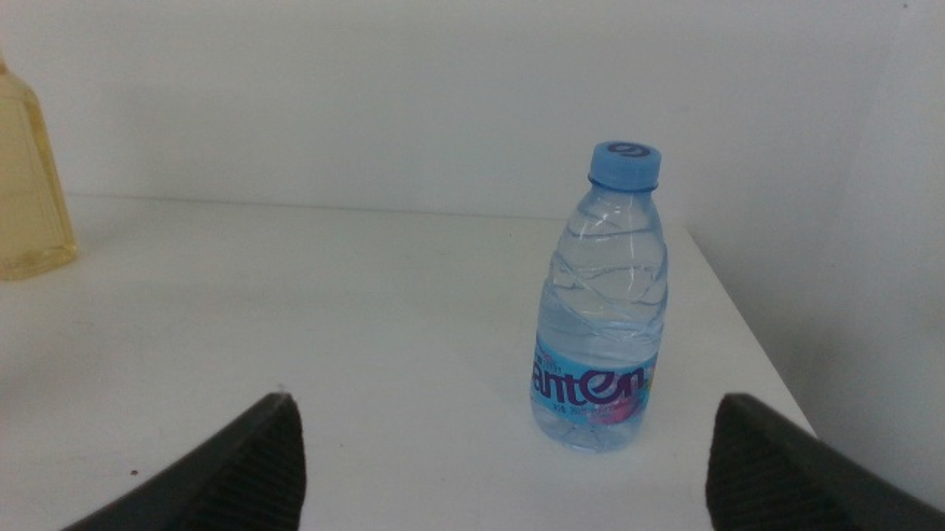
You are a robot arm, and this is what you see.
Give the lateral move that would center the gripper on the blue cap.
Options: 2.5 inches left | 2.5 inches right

2.5 inches right

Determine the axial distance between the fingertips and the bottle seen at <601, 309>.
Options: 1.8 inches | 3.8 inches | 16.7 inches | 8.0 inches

8.0 inches

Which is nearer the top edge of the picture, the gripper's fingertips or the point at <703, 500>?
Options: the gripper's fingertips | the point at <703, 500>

the gripper's fingertips

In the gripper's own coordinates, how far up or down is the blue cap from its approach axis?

0.3 inches up.

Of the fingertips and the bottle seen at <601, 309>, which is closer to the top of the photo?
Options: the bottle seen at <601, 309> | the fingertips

the bottle seen at <601, 309>

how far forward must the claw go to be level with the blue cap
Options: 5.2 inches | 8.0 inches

8.0 inches

